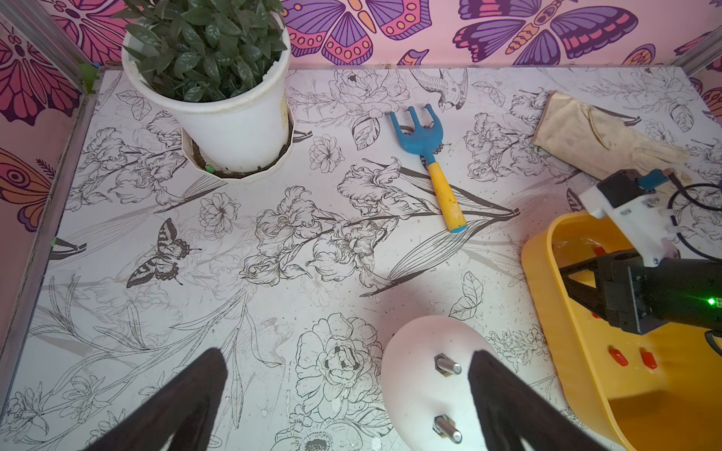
The side offset from the fingertips to the yellow handle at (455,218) works out to 14.8 centimeters right.
To point right at the green plant at (216,41), I need to shift 12.3 centimeters left and 12.2 centimeters up.
